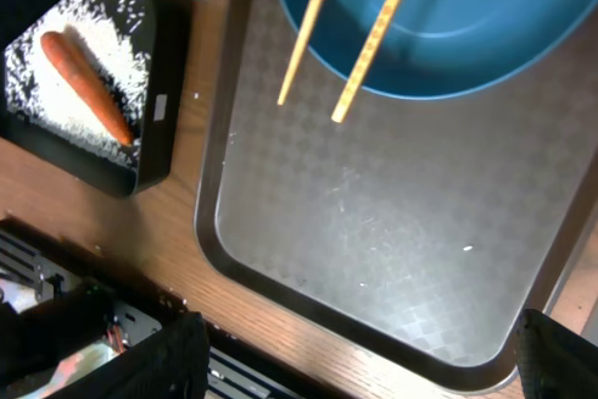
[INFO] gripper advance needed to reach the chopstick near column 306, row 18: 193 mm
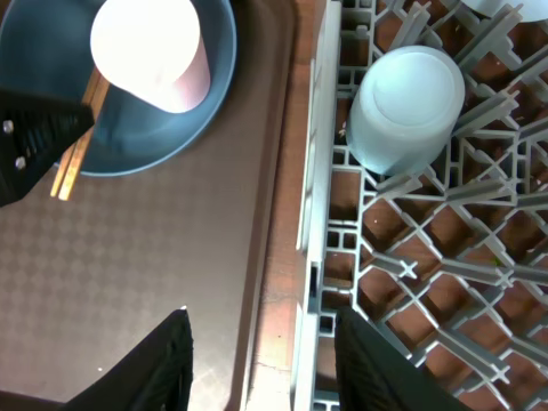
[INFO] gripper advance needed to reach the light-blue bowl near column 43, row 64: 283 mm
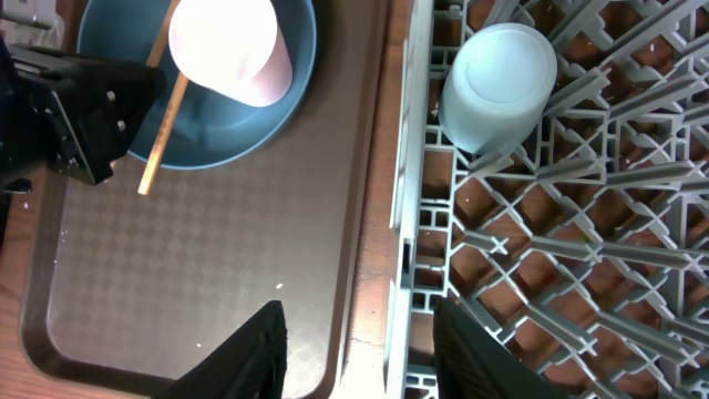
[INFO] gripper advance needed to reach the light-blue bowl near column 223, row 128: 251 mm
